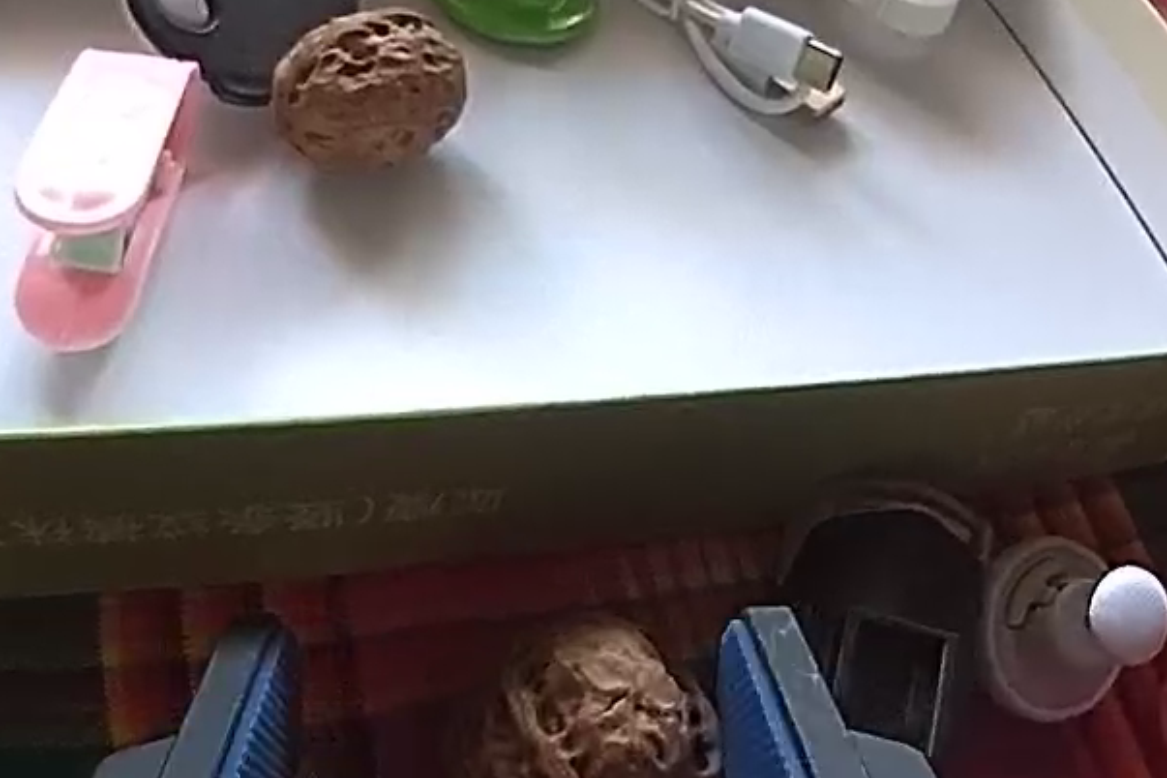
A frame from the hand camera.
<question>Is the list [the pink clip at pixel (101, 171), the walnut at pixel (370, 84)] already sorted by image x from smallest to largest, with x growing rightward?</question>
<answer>yes</answer>
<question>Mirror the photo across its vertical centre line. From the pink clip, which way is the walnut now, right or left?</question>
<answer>left</answer>
